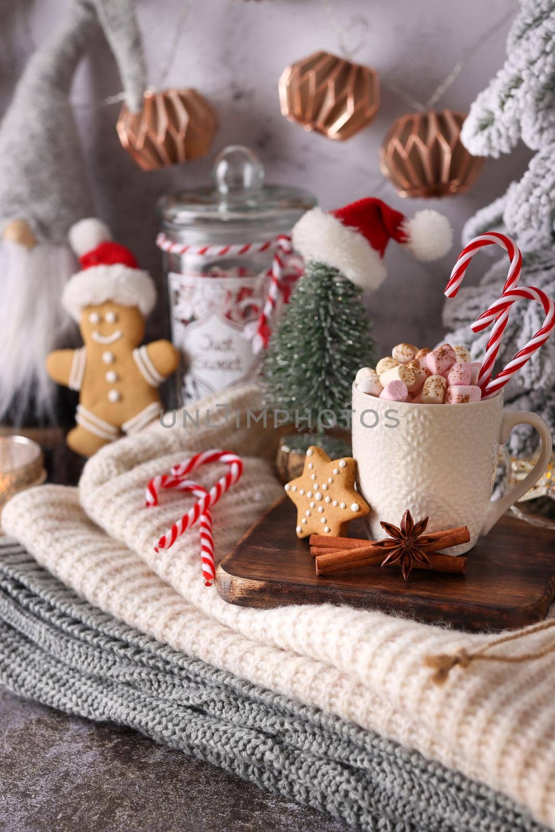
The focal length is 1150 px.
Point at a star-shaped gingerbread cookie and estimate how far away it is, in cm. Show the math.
Position in the image: (325, 495)
Edge pixels: (320, 447), (326, 533)
Apparent size = sqrt((326 - 320)^2 + (533 - 447)^2) = 86 px
Actual size ≈ 4.7 cm
Distance from the camera = focal length * actual size / apparent size = 1150 * 4.7 / 86 = 62.8 cm
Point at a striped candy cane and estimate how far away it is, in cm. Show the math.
Position in the image: (507, 286)
Edge pixels: (482, 388), (489, 231)
Apparent size = sqrt((489 - 482)^2 + (388 - 231)^2) = 157 px
Actual size ≈ 8.2 cm
Distance from the camera = focal length * actual size / apparent size = 1150 * 8.2 / 157 = 60.1 cm
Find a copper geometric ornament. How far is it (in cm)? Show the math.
Position in the image: (428, 156)
Edge pixels: (384, 141), (479, 170)
Apparent size = sqrt((479 - 384)^2 + (170 - 141)^2) = 99 px
Actual size ≈ 6.7 cm
Distance from the camera = focal length * actual size / apparent size = 1150 * 6.7 / 99 = 77.8 cm
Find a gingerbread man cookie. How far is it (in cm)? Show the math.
Position in the image: (110, 343)
Edge pixels: (100, 223), (113, 439)
Apparent size = sqrt((113 - 100)^2 + (439 - 223)^2) = 216 px
Actual size ≈ 15.5 cm
Distance from the camera = focal length * actual size / apparent size = 1150 * 15.5 / 216 = 82.5 cm
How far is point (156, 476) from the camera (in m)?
0.715
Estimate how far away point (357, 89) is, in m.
0.783
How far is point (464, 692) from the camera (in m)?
0.524
